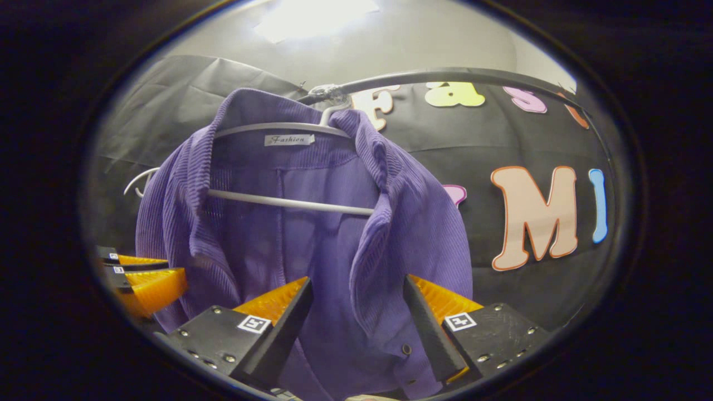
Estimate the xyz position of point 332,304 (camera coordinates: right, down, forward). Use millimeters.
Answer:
(-25, 115, 154)

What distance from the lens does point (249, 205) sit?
0.143m

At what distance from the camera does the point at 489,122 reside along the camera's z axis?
1.313ft

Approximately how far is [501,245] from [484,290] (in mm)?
151

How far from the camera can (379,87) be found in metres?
0.176

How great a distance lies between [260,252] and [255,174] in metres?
0.083

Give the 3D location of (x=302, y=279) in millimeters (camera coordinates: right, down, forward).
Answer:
(-46, 71, 131)

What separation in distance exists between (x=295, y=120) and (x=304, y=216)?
114mm

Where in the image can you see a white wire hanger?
(289, 203)

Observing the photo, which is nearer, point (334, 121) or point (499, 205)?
point (334, 121)

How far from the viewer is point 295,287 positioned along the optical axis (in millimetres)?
118

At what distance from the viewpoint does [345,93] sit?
183mm

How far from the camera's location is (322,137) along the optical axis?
166mm

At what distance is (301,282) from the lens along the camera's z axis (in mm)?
127

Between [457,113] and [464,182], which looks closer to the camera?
[464,182]

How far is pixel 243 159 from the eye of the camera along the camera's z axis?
142 mm

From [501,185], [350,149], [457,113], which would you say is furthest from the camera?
[457,113]
